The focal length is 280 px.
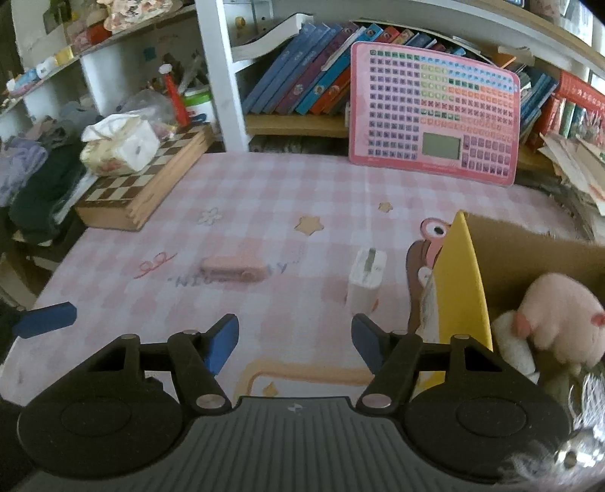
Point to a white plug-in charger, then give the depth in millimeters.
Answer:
(366, 282), 232 millimeters

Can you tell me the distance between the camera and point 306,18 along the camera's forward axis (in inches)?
14.98

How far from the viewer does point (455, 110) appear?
1.208ft

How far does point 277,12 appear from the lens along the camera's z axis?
1.646 ft

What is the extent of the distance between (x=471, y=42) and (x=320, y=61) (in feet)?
1.19

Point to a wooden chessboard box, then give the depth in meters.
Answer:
(147, 189), 0.383 meters

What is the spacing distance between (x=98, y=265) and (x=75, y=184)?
211 millimetres

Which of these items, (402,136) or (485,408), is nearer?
(485,408)

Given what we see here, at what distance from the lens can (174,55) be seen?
2.035 feet

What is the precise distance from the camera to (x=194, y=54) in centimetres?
54.3

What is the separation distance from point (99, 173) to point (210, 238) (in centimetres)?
26.8

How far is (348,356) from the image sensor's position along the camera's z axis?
9.37 inches

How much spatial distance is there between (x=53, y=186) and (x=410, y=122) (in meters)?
0.65

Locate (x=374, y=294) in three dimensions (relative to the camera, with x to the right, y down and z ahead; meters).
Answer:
(0.073, 0.037, 0.240)

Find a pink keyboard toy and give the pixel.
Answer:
(435,117)

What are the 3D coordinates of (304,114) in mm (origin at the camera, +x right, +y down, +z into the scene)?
(24, -272, 513)

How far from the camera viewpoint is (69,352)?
0.25m

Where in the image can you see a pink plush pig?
(559, 318)

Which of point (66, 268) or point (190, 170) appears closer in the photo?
point (66, 268)

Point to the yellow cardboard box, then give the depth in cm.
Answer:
(459, 288), 16.5 cm

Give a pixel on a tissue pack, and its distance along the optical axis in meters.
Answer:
(119, 146), 0.361 meters

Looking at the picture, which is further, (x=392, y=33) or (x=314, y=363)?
(x=392, y=33)

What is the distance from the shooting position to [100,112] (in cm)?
55.6
